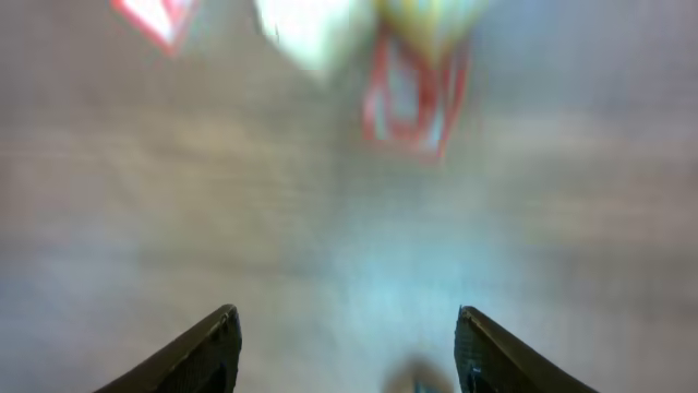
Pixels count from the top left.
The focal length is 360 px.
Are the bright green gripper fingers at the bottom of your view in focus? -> The gripper fingers look fairly sharp, but they are black, not bright green.
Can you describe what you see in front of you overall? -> I see a blurry, brownish-grey surface with a pale sheen in the middle. Along the top are out-of-focus items in red, white and yellow, and my black gripper fingers come in from the bottom. A small brownish shape is partly visible at the bottom edge between them.
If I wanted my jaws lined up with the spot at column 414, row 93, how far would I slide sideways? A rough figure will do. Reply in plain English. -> About 3cm right.
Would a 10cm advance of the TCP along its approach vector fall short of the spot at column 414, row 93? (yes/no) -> No
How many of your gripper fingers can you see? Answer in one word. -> Two
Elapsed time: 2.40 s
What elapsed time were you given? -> The elapsed time is 2.40 s.
